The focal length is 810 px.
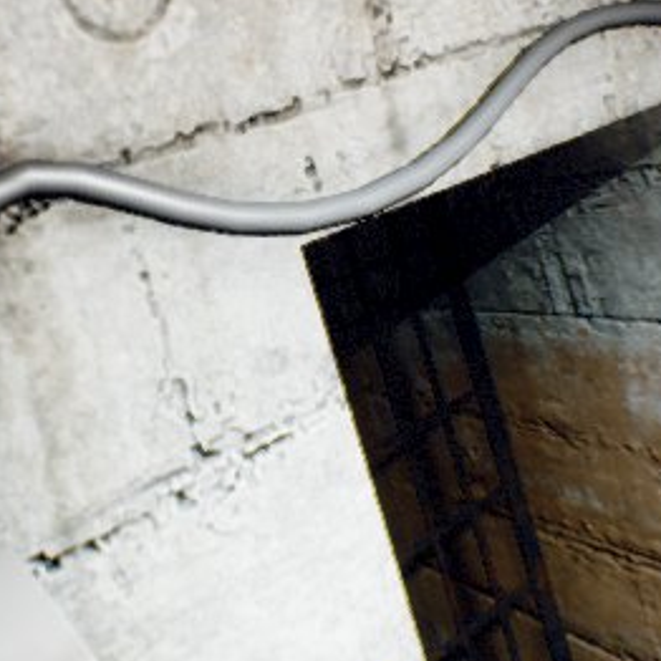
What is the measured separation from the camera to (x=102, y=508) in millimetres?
779

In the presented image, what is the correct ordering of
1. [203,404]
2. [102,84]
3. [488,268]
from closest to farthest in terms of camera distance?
[102,84]
[203,404]
[488,268]

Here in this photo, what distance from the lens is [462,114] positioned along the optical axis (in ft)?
3.31

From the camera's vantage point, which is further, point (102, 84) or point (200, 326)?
point (200, 326)

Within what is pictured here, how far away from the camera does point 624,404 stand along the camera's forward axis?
2099 millimetres

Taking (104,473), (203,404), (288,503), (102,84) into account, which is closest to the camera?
(102,84)

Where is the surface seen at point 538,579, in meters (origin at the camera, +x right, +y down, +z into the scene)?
(0.57, 0.69, 2.56)

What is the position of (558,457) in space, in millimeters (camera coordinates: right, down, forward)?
(588, 320, 2351)

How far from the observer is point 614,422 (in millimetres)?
2148

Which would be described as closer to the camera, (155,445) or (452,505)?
(155,445)

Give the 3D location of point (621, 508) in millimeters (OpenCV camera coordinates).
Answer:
(708, 424, 2248)

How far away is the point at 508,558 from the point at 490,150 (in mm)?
1924

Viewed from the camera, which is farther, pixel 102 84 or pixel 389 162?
pixel 389 162

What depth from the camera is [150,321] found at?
794 millimetres

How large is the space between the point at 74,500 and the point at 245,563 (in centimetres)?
20

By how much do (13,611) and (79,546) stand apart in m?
0.21

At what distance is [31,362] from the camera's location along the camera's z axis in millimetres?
728

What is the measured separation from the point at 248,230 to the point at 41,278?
0.21m

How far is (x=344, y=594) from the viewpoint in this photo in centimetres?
95

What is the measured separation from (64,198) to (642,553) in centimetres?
196

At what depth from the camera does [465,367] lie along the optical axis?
2503mm

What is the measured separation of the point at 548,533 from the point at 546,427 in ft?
1.17

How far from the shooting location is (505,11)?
3.34 ft
